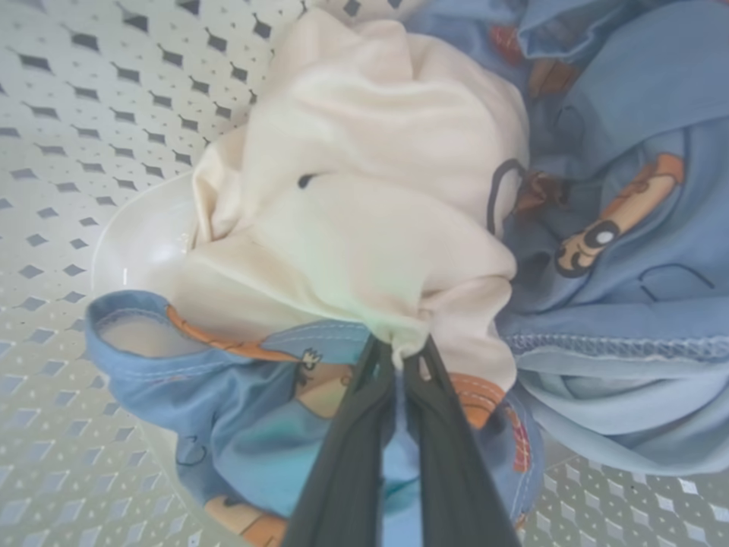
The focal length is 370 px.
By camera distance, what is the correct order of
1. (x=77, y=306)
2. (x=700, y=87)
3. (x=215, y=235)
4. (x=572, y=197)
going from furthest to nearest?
1. (x=77, y=306)
2. (x=215, y=235)
3. (x=572, y=197)
4. (x=700, y=87)

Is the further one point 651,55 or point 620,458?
point 620,458

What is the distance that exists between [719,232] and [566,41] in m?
0.06

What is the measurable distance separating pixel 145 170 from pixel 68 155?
23 millimetres

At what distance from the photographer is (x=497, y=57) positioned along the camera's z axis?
0.363 feet

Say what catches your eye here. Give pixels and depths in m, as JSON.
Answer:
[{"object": "clothes", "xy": [685, 251], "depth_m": 0.081}, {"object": "basket", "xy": [8, 174], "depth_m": 0.113}]

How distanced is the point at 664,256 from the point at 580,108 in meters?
0.05

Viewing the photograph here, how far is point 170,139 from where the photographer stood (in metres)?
0.13

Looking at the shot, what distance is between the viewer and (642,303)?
8.9 cm

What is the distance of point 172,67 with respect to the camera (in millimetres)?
102

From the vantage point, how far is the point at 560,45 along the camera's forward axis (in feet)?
0.32

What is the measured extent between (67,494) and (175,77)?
13.5 centimetres

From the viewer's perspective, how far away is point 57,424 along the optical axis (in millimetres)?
133

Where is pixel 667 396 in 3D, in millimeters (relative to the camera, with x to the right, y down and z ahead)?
(83, 34, 90)

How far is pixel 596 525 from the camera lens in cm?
13.9

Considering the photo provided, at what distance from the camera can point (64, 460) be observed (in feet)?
0.43

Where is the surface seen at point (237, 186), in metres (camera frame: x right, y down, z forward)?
(-0.038, -0.026, 0.120)

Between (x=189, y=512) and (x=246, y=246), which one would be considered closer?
(x=246, y=246)
